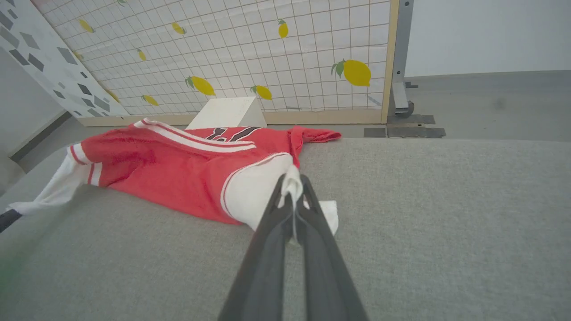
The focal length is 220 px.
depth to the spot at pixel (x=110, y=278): 8 inches
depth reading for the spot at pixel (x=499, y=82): 29 inches
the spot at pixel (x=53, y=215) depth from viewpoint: 12 inches
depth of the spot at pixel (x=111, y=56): 35 inches
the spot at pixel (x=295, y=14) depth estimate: 24 inches
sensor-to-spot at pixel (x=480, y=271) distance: 6 inches
